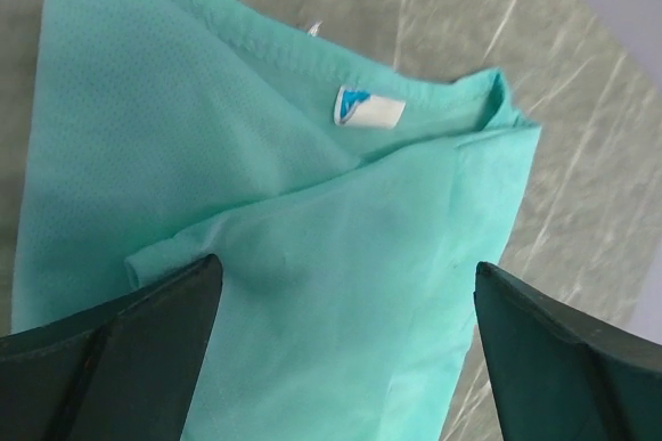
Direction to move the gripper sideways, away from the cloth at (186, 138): right.
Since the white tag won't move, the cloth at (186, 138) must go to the right in the image to meet it.
